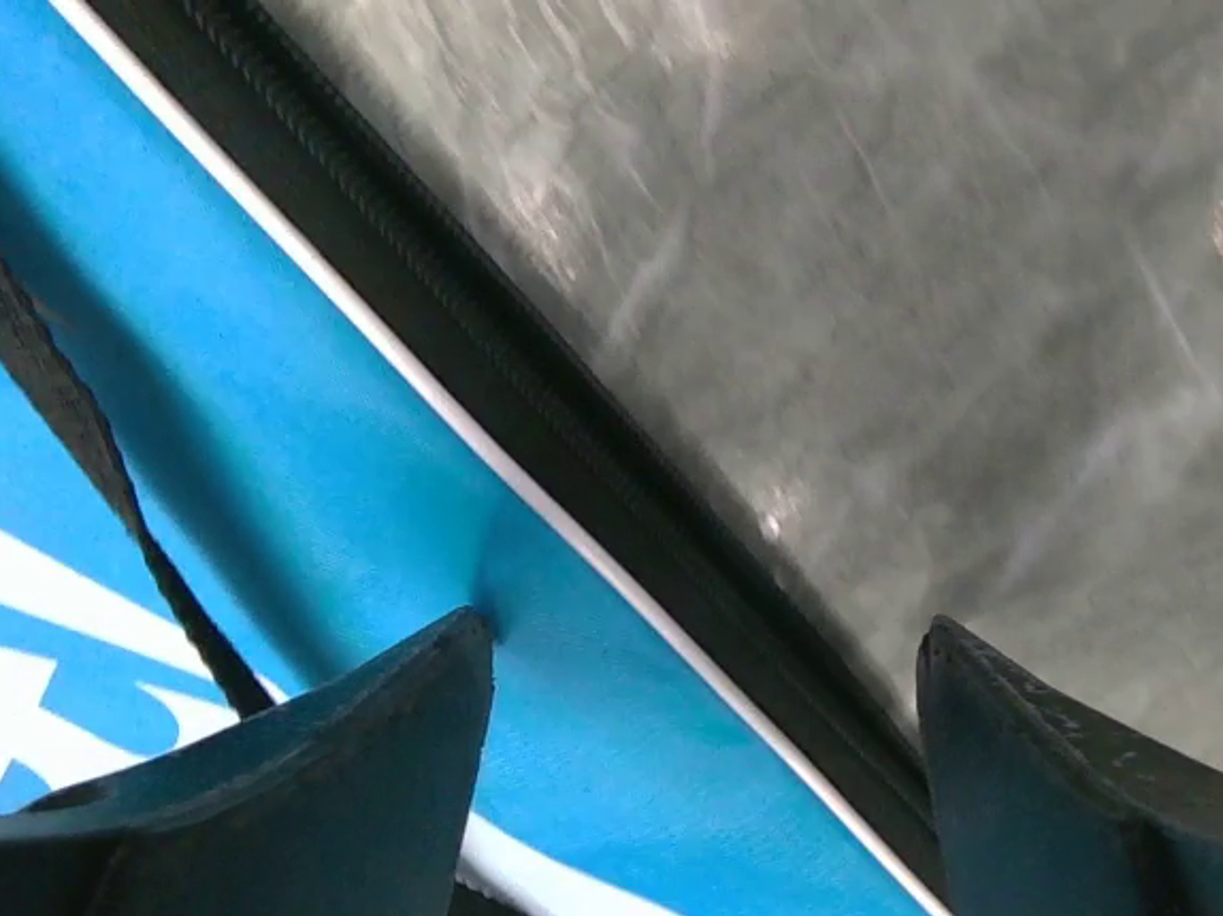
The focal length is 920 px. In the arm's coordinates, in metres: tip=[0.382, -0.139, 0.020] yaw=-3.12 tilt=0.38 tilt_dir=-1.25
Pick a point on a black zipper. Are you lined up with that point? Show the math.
Black zipper: at (209, 43)
Spot straight below the gripper: (705, 624)
Error right in the picture: about -0.057 m
Error up in the picture: about 0.083 m
Picture right, in the arm's axes = (cos(yaw), sin(yaw)) = (cos(-3.12), sin(-3.12)) = (-1.000, -0.022)
Picture up, in the arm's axes = (-sin(yaw), cos(yaw)) = (0.022, -1.000)
Move = error right * picture right + error up * picture up = -0.057 * (-1.000, -0.022) + 0.083 * (0.022, -1.000) = (0.059, -0.082) m
New position = tip + move = (0.382, -0.139) + (0.059, -0.082) = (0.441, -0.221) m
Distance to move = sqrt(0.059^2 + (-0.082)^2) = 0.101 m
Lined up (within 0.02 m)? 0.101 >= 0.02, so no
